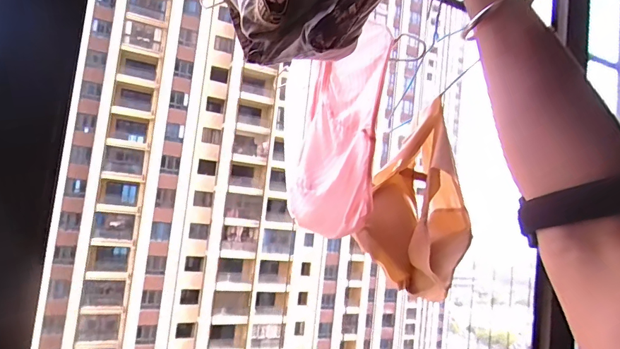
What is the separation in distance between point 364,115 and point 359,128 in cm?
1.8

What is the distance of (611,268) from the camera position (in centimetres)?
23.8

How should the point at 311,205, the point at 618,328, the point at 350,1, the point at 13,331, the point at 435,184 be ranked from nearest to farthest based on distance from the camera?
1. the point at 618,328
2. the point at 13,331
3. the point at 350,1
4. the point at 311,205
5. the point at 435,184

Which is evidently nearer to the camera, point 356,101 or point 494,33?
point 494,33

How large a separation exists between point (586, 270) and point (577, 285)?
0.011 meters

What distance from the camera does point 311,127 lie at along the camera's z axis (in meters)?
0.592

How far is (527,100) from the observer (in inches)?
10.90

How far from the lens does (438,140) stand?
62.8 centimetres

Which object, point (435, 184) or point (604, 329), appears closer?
point (604, 329)

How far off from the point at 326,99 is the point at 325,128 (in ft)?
0.154

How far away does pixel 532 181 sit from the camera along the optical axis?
282 mm

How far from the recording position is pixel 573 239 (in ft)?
0.843

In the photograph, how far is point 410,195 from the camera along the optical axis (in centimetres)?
66.5

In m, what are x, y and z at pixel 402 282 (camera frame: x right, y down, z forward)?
(0.133, 0.155, 0.600)

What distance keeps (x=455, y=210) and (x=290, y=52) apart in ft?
1.193

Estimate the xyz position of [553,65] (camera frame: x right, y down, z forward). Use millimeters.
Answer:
(156, -70, 266)

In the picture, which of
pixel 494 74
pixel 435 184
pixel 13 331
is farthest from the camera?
pixel 435 184

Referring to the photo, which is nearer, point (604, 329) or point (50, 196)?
point (604, 329)

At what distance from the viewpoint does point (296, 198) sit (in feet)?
1.884

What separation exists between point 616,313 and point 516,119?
0.130 metres

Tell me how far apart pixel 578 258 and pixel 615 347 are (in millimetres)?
51

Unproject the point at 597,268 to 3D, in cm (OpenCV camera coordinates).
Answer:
(16.9, 5.5, 24.4)

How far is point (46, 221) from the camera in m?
0.342
